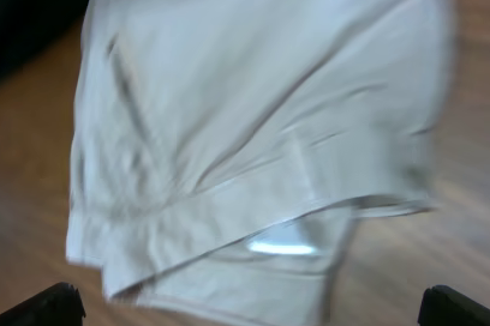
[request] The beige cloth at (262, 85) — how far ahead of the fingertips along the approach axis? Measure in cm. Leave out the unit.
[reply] 18.1
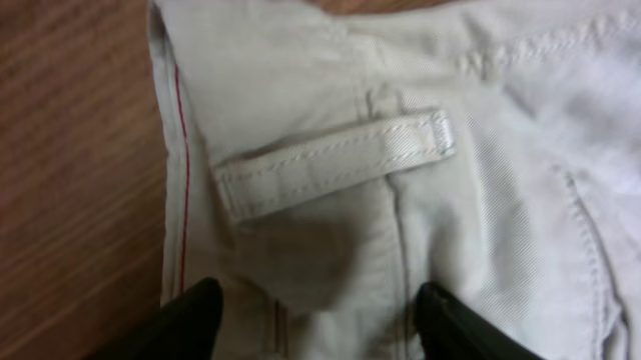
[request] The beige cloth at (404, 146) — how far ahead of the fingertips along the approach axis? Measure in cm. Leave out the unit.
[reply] 1.3
